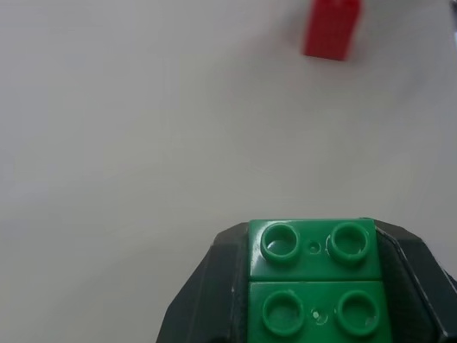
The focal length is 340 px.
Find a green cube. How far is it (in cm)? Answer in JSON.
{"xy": [333, 250], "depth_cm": 8.1}
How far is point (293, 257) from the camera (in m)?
0.081
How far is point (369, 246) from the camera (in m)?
0.080
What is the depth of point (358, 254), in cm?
7.9
